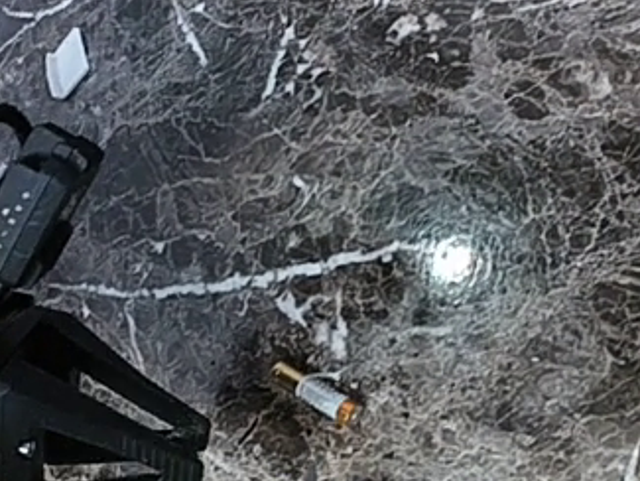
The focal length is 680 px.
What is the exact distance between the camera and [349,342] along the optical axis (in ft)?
0.883

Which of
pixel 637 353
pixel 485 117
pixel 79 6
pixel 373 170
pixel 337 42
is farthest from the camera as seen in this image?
pixel 79 6

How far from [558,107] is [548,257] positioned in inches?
2.18

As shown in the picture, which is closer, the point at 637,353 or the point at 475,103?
the point at 637,353

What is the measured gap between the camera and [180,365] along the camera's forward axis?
324 millimetres

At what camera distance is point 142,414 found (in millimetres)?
330

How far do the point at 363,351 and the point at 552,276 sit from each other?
0.265 ft

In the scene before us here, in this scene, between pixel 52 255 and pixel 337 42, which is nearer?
pixel 52 255

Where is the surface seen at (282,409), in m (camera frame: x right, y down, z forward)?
(-0.016, 0.072, 0.282)

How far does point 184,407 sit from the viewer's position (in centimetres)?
25.7

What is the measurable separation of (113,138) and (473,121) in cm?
23.4

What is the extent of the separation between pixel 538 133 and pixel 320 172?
99mm

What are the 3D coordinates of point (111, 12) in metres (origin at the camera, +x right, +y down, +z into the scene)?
(-0.143, -0.155, 0.429)

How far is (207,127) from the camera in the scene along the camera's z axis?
13.55 inches

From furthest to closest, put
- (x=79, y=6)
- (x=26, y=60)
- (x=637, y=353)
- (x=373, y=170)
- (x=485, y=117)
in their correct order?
1. (x=26, y=60)
2. (x=79, y=6)
3. (x=373, y=170)
4. (x=485, y=117)
5. (x=637, y=353)

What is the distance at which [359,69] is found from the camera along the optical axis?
0.291 metres

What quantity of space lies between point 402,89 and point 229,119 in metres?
0.100

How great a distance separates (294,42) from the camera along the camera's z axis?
12.52 inches

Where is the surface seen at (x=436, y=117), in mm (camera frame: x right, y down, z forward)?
(47, -49, 264)

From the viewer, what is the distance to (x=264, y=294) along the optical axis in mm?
300

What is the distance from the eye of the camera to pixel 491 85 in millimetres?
252

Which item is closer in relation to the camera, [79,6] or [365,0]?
[365,0]

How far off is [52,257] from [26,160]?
4.1 centimetres
